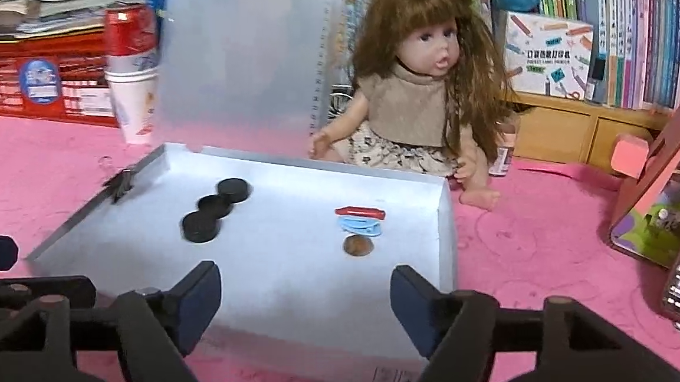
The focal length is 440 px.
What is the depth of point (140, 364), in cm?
6.3
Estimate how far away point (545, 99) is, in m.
0.476
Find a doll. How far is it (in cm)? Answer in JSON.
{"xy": [427, 107], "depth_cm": 44.4}
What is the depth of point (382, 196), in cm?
41.6
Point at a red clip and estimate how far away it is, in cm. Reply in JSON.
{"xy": [342, 211], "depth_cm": 39.4}
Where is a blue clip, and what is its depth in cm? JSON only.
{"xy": [368, 227], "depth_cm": 36.7}
